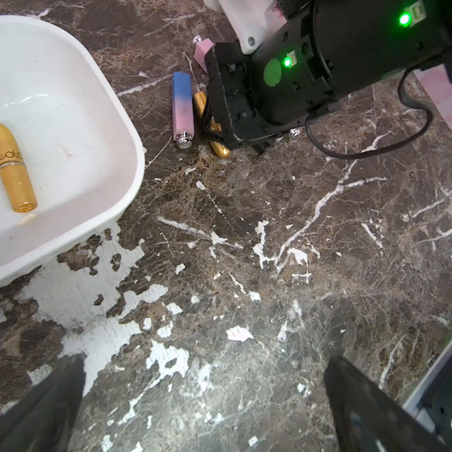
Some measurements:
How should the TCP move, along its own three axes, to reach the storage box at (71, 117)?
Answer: left: 131mm, then up: 64mm, then forward: 200mm
